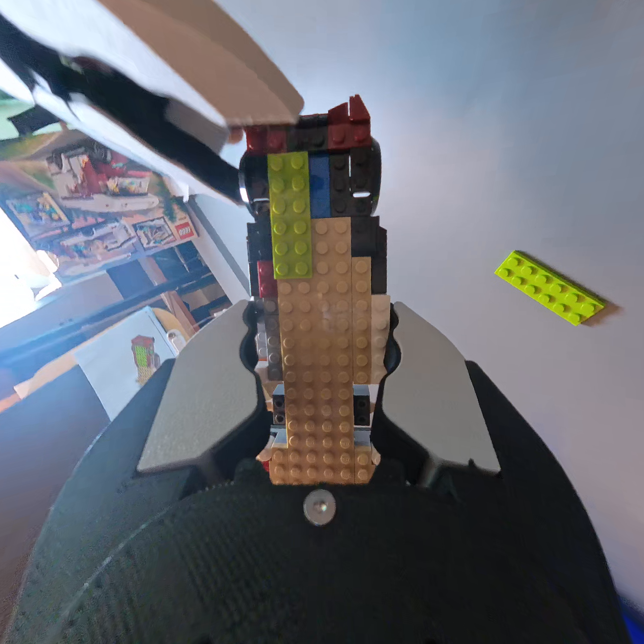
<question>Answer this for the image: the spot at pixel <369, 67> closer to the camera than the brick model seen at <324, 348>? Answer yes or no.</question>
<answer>No.</answer>
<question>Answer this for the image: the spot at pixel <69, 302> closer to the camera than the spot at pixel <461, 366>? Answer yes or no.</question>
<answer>No.</answer>
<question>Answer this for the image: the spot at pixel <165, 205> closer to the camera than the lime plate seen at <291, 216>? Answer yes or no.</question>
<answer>No.</answer>
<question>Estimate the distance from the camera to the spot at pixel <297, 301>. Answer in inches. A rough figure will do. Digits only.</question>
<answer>5</answer>
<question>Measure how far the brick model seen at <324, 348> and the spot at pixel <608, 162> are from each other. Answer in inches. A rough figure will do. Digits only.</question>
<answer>6</answer>
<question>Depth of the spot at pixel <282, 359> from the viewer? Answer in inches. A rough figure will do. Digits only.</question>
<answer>5</answer>
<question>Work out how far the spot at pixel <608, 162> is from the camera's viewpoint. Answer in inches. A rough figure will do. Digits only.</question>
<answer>4</answer>
